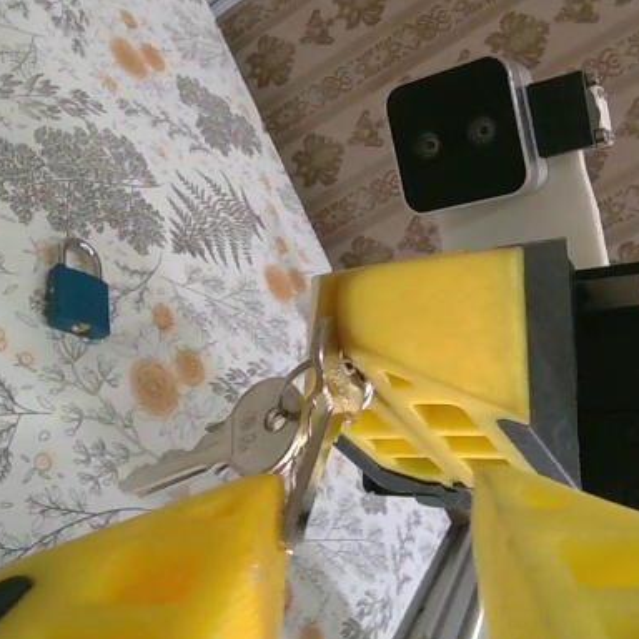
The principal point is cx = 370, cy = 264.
(1) Tell me the x, y, z offset in inches from the gripper's fingertips to the small blue padlock, along camera axes x right, y down, z forward.
Solution: (-6.7, -0.6, 11.0)
(2) With x right, y down, z forward as the camera axes, give the position of the silver key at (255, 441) relative to the gripper's fingertips in inches.
Solution: (-0.9, -0.1, 0.9)
